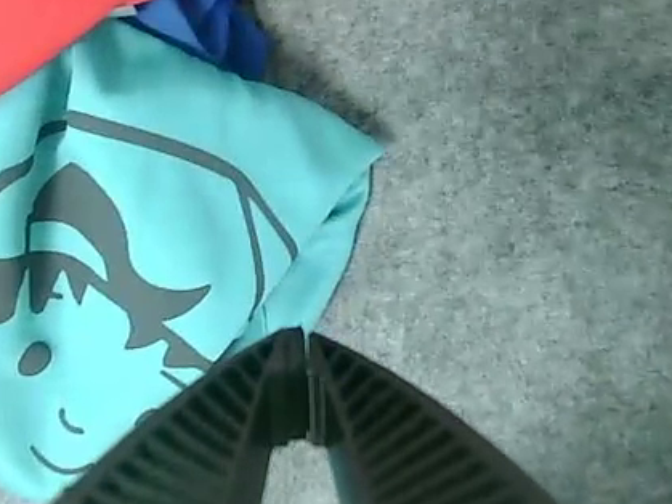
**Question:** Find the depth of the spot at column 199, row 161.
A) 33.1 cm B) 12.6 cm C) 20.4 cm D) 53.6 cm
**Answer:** C

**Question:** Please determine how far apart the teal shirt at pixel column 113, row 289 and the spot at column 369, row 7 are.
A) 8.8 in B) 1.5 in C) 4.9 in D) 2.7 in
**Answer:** C

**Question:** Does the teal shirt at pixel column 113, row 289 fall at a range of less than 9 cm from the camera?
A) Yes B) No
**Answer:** B

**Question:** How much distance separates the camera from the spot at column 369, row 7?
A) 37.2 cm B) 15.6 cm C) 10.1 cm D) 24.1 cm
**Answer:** D

